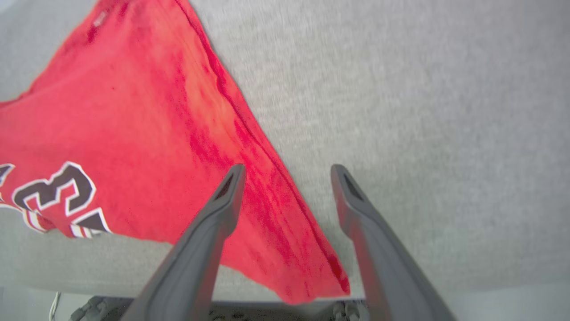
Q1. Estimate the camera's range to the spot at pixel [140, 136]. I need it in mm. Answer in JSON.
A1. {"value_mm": 178}

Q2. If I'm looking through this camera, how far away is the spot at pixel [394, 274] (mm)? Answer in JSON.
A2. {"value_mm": 60}

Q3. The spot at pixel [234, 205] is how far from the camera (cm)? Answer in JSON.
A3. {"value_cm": 8.6}

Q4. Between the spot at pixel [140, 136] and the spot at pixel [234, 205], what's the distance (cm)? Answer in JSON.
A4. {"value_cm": 14.0}

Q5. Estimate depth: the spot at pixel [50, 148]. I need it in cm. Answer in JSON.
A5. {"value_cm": 19.0}

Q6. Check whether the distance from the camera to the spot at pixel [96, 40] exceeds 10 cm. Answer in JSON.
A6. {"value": true}

